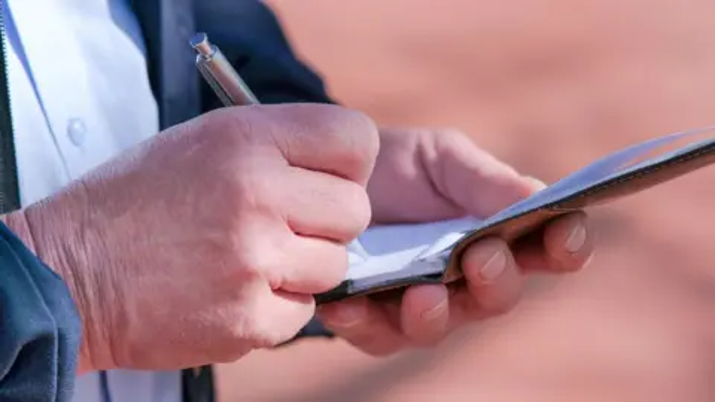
Tell me how far into the scene the silver pen @ [239, 96] sits, measured from the camera. Use centimeters.
65.0
Estimate how far the spot at [243, 189] lies from the silver pen @ [239, 96] in the physical scene. Use centimeters.
5.6
Which is closest to the camera between the spot at [97, 337] and the spot at [140, 43]?
spot at [97, 337]
Give me the depth of the spot at [243, 189]. Use centimeters.
60.7
